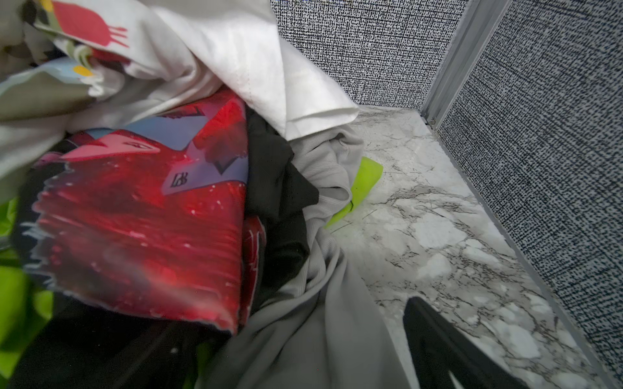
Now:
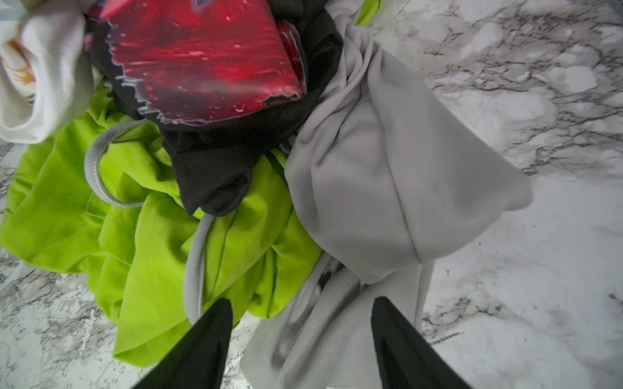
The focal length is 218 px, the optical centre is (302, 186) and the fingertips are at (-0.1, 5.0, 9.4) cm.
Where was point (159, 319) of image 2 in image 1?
out of view
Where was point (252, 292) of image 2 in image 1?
out of view
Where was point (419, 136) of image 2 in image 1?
out of view
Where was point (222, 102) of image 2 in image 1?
[137, 301]
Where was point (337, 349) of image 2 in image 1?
out of view
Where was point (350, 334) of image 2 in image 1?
out of view
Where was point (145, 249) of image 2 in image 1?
out of view
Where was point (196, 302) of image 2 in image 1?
out of view
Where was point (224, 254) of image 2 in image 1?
out of view
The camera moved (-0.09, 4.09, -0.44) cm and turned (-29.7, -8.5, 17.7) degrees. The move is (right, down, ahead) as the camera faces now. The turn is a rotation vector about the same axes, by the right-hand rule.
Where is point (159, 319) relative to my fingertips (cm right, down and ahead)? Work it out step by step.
Same point in image 1: out of view, so can't triangulate
Depth by eye: about 12.0 cm
Right of the camera: about -7.9 cm
Down from the camera: about 6.9 cm
Offset = (right, down, depth) - fingertips = (-7.9, 6.9, 12.0) - (-0.1, 5.0, 9.4) = (-7.8, 1.9, 2.6) cm
Would closing now pinch that exact spot? no
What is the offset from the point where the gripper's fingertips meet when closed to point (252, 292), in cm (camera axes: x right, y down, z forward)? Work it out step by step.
Same point in image 1: out of view, so can't triangulate
Depth by eye: about 15.2 cm
Right of the camera: about -3.5 cm
Down from the camera: about 6.9 cm
Offset = (right, down, depth) - fingertips = (-3.5, 6.9, 15.2) - (-0.1, 5.0, 9.4) = (-3.4, 1.9, 5.8) cm
Would closing now pinch that exact spot? no
